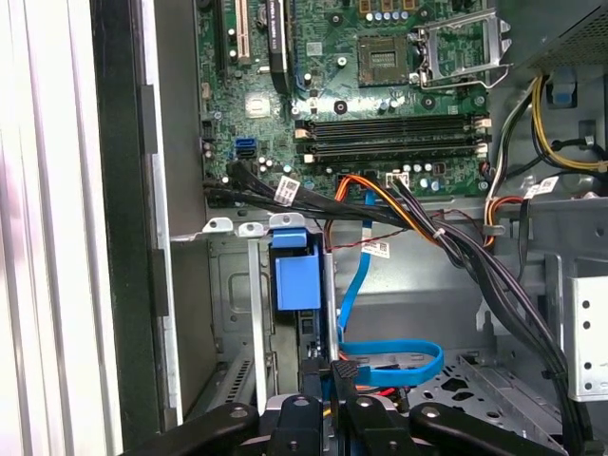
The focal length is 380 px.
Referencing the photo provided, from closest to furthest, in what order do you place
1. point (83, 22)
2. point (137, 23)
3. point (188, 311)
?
1. point (137, 23)
2. point (188, 311)
3. point (83, 22)

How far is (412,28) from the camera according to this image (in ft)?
1.05

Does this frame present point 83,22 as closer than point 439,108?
No

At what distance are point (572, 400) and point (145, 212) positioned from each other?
244 millimetres

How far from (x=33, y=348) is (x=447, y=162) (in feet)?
1.38

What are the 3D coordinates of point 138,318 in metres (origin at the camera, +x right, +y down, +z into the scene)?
(-0.075, 0.039, 0.172)

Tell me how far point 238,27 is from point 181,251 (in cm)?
19.1

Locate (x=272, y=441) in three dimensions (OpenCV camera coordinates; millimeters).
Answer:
(-7, 51, 92)

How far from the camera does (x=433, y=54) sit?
31.3 cm

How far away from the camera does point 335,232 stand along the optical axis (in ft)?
1.06

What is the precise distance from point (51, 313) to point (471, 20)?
1.508 feet

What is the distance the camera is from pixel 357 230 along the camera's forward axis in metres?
0.32

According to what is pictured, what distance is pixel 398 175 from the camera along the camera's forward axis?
303mm

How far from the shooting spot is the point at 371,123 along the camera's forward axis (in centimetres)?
31.7

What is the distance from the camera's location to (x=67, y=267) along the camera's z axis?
35.2 cm

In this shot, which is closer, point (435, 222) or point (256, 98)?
point (435, 222)

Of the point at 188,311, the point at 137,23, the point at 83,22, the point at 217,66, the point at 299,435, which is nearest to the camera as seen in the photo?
the point at 299,435

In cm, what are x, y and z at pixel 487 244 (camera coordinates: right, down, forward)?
(14.7, 0.9, 29.7)

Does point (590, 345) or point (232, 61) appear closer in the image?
point (590, 345)

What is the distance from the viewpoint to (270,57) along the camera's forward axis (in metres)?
0.26

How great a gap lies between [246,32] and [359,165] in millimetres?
144

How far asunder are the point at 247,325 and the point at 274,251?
17.5 centimetres

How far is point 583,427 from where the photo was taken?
0.20 m
